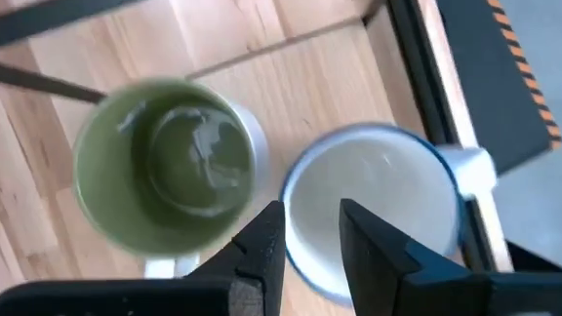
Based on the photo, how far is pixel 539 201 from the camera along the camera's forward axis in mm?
1171

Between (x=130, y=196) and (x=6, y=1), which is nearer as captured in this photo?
(x=130, y=196)

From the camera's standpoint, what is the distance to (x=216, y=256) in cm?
6.7

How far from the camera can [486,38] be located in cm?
109.0

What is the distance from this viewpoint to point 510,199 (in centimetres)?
116.5

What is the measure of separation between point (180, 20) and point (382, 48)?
0.186m

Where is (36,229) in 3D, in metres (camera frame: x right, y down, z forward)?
(-0.233, 0.068, 0.300)

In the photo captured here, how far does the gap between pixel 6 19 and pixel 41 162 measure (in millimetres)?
228

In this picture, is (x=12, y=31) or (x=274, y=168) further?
(x=274, y=168)

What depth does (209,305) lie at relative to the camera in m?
0.035

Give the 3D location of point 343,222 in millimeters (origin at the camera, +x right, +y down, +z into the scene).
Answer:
(19, 19, 94)

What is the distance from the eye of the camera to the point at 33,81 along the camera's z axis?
15.7 centimetres

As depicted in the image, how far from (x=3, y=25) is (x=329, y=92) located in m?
0.192

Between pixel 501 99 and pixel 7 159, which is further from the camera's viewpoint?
pixel 501 99

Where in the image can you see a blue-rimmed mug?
[376,192]

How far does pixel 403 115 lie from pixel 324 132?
8.8 centimetres

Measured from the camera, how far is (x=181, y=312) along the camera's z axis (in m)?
0.035

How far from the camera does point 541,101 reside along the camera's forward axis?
1128mm
